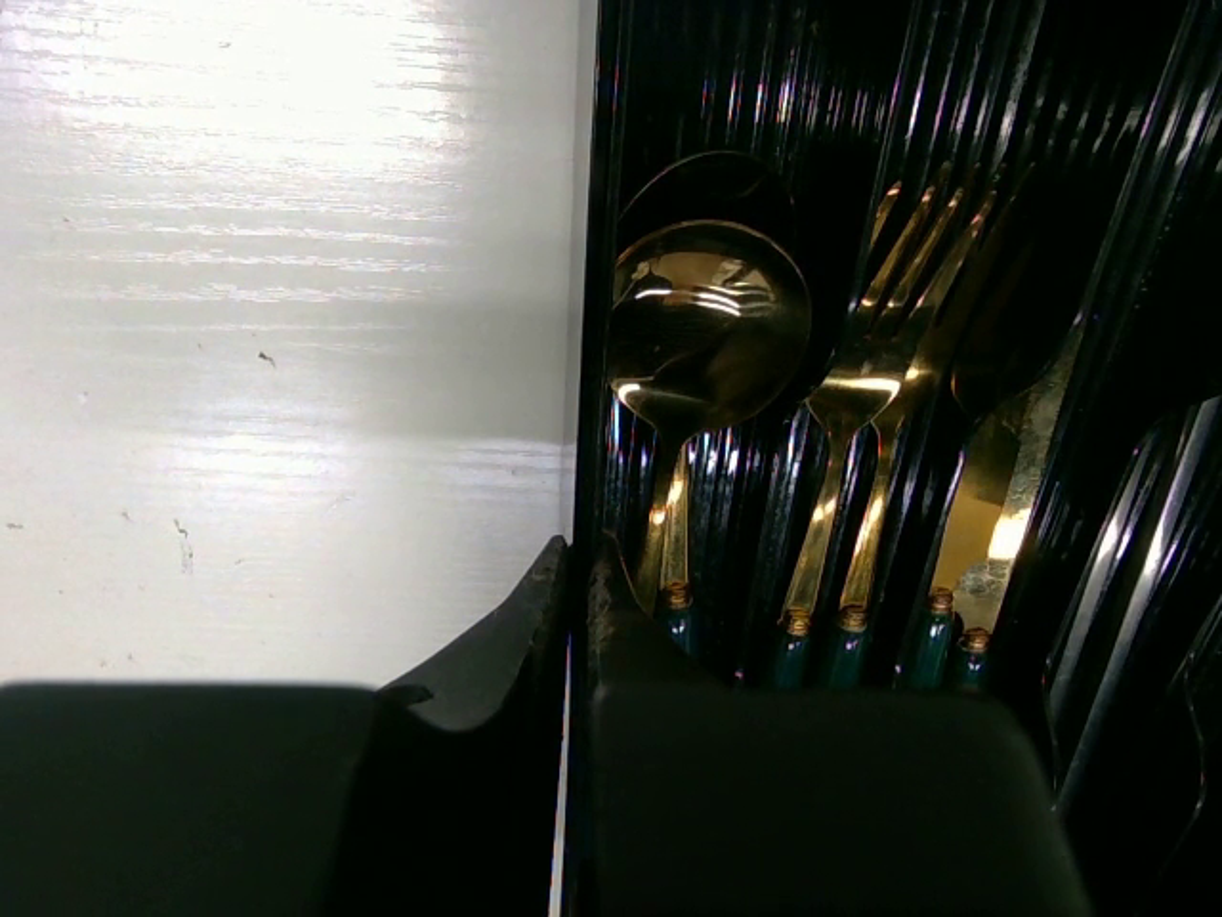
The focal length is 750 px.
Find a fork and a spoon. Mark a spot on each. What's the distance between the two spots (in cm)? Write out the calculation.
Fork: pixel (871, 367), depth ≈ 16.3 cm
Spoon: pixel (711, 314), depth ≈ 15.0 cm
Difference across the image ≈ 3.8 cm
Depth difference = 16.3 - 15.0 = 1.3 cm
Total distance = sqrt(difference across the image^2 + depth difference^2) = sqrt(3.8^2 + 1.3^2) = 4.0 cm
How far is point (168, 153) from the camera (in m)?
0.138
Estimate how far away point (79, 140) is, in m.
0.135
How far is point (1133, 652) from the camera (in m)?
0.212
